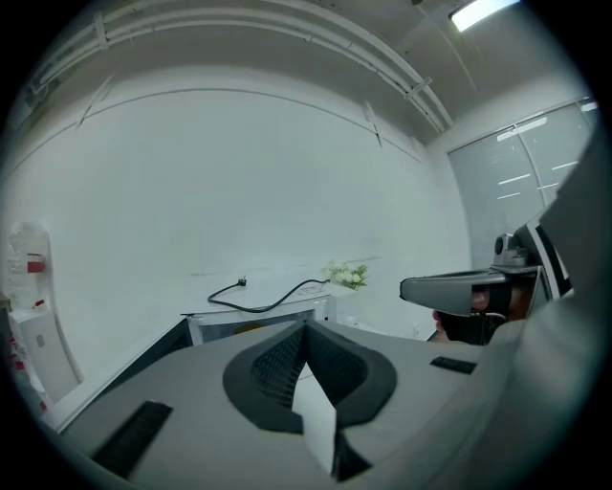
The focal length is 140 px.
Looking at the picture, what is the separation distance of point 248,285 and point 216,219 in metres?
0.327

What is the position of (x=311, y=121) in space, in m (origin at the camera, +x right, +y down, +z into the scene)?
(0.029, -0.893, 0.854)

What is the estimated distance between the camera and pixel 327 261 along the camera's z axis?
30.01 inches

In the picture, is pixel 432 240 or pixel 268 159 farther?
pixel 432 240

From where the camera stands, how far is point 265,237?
0.654 metres

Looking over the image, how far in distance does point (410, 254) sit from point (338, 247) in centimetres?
78.1

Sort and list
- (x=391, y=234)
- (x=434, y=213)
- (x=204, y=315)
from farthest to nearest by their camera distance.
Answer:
(x=434, y=213), (x=391, y=234), (x=204, y=315)

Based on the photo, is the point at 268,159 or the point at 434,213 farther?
the point at 434,213

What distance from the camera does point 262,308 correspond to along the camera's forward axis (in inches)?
12.28

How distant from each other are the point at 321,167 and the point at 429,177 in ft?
6.093

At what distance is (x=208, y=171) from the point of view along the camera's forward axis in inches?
22.82

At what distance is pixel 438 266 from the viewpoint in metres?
1.352

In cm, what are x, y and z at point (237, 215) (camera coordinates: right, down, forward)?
(-31.8, -13.2, 61.6)

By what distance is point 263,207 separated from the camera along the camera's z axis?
2.184ft

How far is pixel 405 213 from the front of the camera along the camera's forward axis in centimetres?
113.4

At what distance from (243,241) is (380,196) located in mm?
997

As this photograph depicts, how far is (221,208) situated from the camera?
59.1 cm
